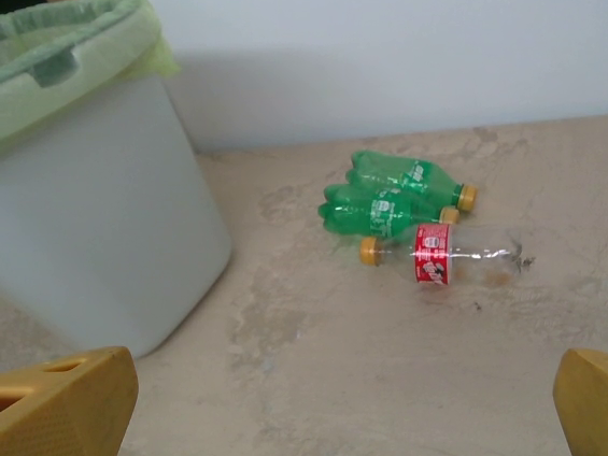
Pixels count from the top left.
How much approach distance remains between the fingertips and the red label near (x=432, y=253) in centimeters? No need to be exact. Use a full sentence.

Measured along the approach axis, the fingertips are short of the red label near (x=432, y=253) by 28 centimetres.

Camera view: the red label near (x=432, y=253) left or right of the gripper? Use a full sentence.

Horizontally, the red label near (x=432, y=253) is offset from the gripper to the right.

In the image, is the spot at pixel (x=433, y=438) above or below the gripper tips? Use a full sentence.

In the image, the spot at pixel (x=433, y=438) is below the gripper tips.

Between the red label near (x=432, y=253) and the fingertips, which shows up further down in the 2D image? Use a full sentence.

The fingertips are further down in the 2D image.

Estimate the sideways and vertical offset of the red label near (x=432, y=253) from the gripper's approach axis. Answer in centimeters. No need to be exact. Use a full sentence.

The in-plane displacement from the gripper axis to the red label near (x=432, y=253) amounts to 8 centimetres to the right and 14 centimetres down.

